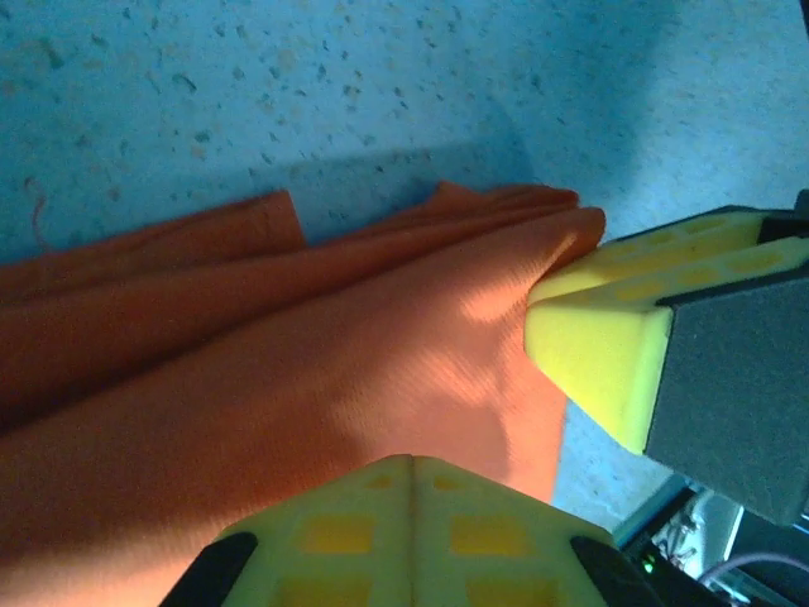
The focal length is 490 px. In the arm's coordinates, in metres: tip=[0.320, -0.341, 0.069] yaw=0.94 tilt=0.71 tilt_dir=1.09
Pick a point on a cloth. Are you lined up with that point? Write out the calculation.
Cloth: at (316, 380)
Going straight down, the gripper lands at: (351, 433)
Offset right in the image: about -0.006 m
Offset up in the image: about 0.014 m
Image right, in the arm's axes = (cos(yaw), sin(yaw)) = (cos(0.94), sin(0.94)) = (0.590, 0.808)
Image up, in the arm's axes = (-sin(yaw), cos(yaw)) = (-0.808, 0.590)
Move = offset right * image right + offset up * image up = -0.006 * (0.590, 0.808) + 0.014 * (-0.808, 0.590) = (-0.015, 0.003) m
Target = tip + move = (0.320, -0.341) + (-0.015, 0.003) = (0.305, -0.338) m
Length of the move = sqrt((-0.015)^2 + 0.003^2) = 0.015 m
Lined up (within 0.02 m)? 0.015 < 0.02, so yes
